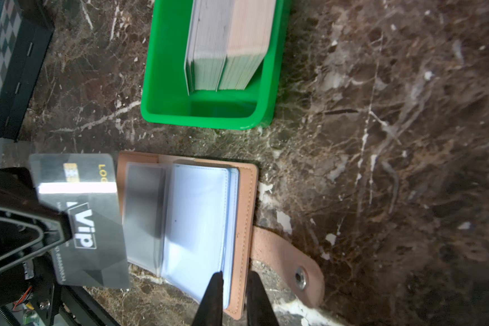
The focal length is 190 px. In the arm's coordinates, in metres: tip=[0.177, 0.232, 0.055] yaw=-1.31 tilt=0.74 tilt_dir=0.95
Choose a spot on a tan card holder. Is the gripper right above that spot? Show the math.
Tan card holder: pixel (267, 248)
Where the gripper would land: (261, 257)
Offset right in the image ≈ 0.005 m
Offset up in the image ≈ 0.007 m
Image right, in the arm's axes = (cos(yaw), sin(yaw)) = (cos(-1.31), sin(-1.31)) = (0.258, -0.966)
Image up, in the arm's axes = (-sin(yaw), cos(yaw)) = (0.966, 0.258)
Move = offset right × image right + offset up × image up = 0.005 × (0.258, -0.966) + 0.007 × (0.966, 0.258) = (0.008, -0.003) m
New position = tip + move = (0.177, 0.232) + (0.008, -0.003) = (0.185, 0.229) m
Length of the move = √(0.008² + (-0.003)²) = 0.009 m
Lined up (within 0.02 m)? 0.009 < 0.02, so yes
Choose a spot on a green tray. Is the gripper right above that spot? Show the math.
Green tray: pixel (224, 109)
Where the gripper would land: (261, 257)
Offset right in the image ≈ -0.027 m
Offset up in the image ≈ 0.103 m
Image right, in the arm's axes = (cos(yaw), sin(yaw)) = (cos(-1.31), sin(-1.31)) = (0.258, -0.966)
Image up, in the arm's axes = (-sin(yaw), cos(yaw)) = (0.966, 0.258)
Move = offset right × image right + offset up × image up = -0.027 × (0.258, -0.966) + 0.103 × (0.966, 0.258) = (0.093, 0.053) m
New position = tip + move = (0.177, 0.232) + (0.093, 0.053) = (0.270, 0.285) m
Length of the move = √(0.093² + 0.053²) = 0.107 m
Lined up (within 0.02 m)? 0.107 ≥ 0.02, so no
